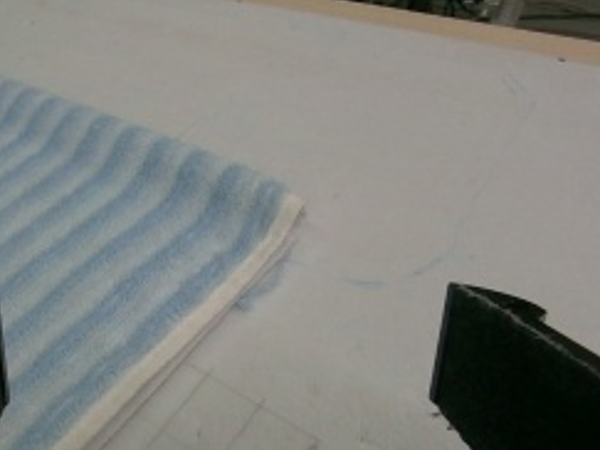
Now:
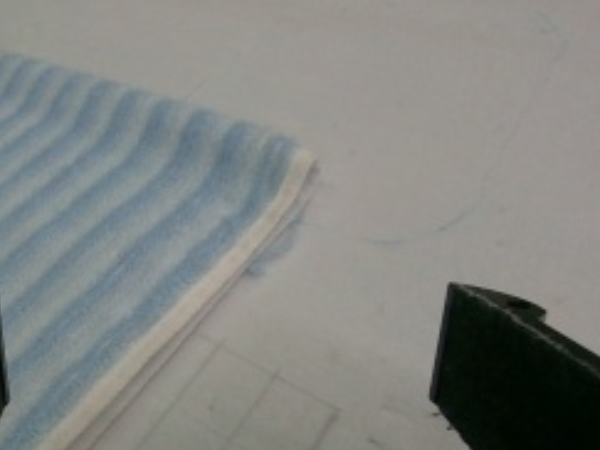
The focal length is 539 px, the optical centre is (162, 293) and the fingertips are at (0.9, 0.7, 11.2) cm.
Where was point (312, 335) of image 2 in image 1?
[295, 368]
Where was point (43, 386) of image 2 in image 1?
[39, 409]
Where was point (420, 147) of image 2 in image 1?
[400, 195]
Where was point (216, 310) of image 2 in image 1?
[205, 341]
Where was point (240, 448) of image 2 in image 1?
out of view
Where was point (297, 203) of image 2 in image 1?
[285, 243]
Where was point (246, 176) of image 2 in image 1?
[238, 216]
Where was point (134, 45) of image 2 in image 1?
[133, 82]
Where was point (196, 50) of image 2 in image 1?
[193, 91]
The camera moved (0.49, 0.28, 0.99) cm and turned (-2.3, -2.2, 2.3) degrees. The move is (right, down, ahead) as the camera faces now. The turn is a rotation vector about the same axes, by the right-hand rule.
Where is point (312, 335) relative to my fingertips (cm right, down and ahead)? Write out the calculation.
In image 1: (295, 368)
Lens distortion: small
Without the rotation = (295, 368) rotated by (2.3, 2.2, -2.3) degrees = (319, 341)
Disparity in x = 319 - 312 = 7 px, too small to triangulate
Depth by eye ≈ 16.2 cm
Right of the camera = (x - centre x) * depth / focal length = (312 - 162) * 16.2 / 539 = 4.5 cm
Down from the camera = (y - centre y) * depth / focal length = (335 - 293) * 16.2 / 539 = 1.3 cm
From the fingertips = (right, down, depth) - fingertips = (4.5, 1.3, 16.2) - (0.9, 0.7, 11.2) = (3.6, 0.6, 5.0) cm
Between the fingers? no
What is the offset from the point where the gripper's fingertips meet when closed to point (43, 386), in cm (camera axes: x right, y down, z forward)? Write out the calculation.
In image 1: (39, 409)
Lens distortion: small
Without the rotation = (39, 409) rotated by (2.3, 2.2, -2.3) degrees = (66, 390)
Disparity in x = 66 - 43 = 23 px
Pixels from centre = 66 - 162 = -96 px
Depth = (focal length * move right - pixels from centre * move ahead) / disparity = (539 * 0.49 - (-96) * 0.99) / 23 = (264.11 - (-95.04)) / 23 = 359.15 / 23 = 15.6 cm
Right of the camera = (x - centre x) * depth / focal length = (43 - 162) * 15.6 / 539 = -3.4 cm
Down from the camera = (y - centre y) * depth / focal length = (386 - 293) * 15.6 / 539 = 2.7 cm
From the fingertips = (right, down, depth) - fingertips = (-3.4, 2.7, 15.6) - (0.9, 0.7, 11.2) = (-4.3, 2.0, 4.4) cm
Between the fingers? no
